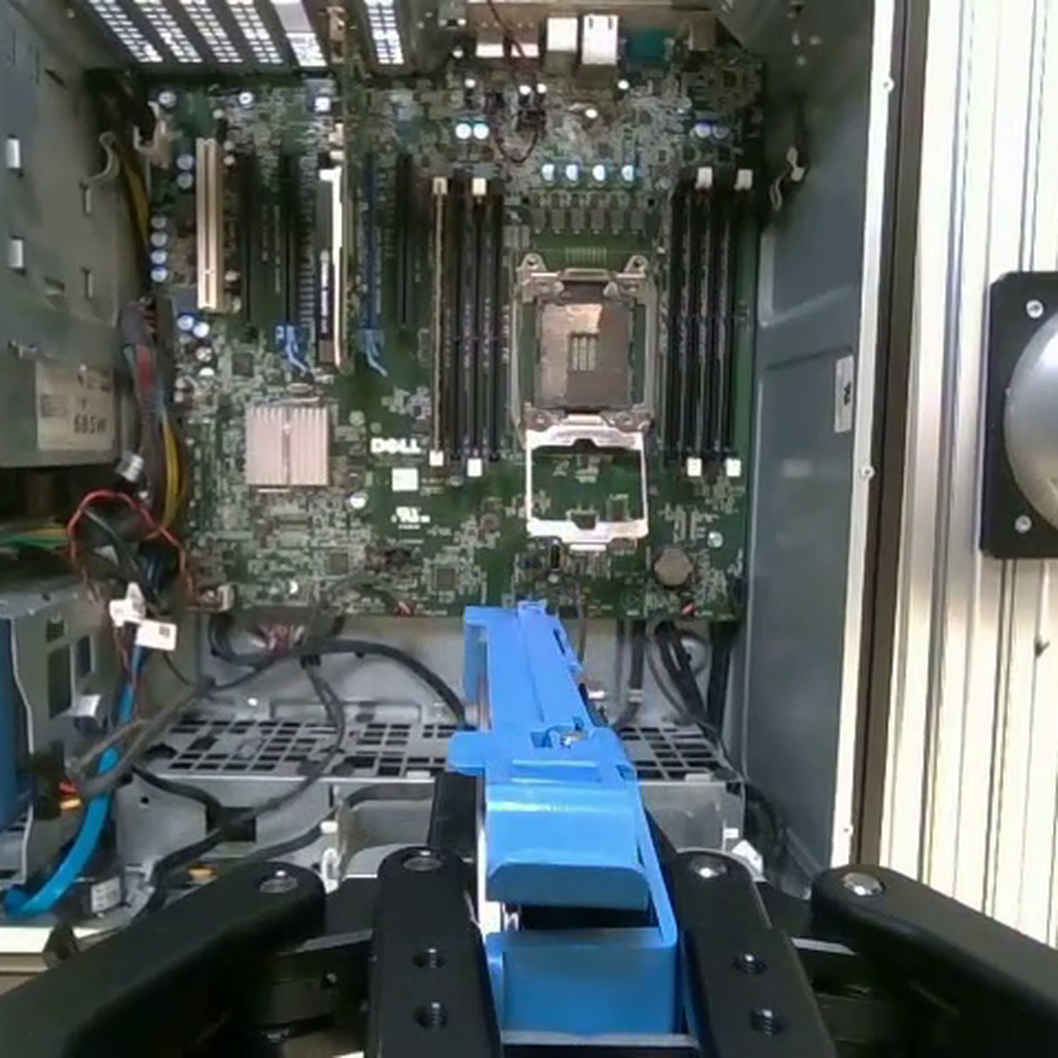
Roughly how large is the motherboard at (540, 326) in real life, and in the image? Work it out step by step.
Actual size: about 31.5 cm
Edges: (169, 321), (753, 330)
Apparent size = sqrt((753 - 169)^2 + (330 - 321)^2) = 584 px
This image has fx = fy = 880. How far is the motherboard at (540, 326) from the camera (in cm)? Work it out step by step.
Distance = focal length * actual size / apparent size = 880 * 31.5 / 584 = 47.5 cm
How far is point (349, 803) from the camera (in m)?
0.38
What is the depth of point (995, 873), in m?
0.53
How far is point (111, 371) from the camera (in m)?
0.44
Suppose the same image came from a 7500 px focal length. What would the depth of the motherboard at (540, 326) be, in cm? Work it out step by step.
Distance = focal length * actual size / apparent size = 7500 * 31.5 / 584 = 404.5 cm
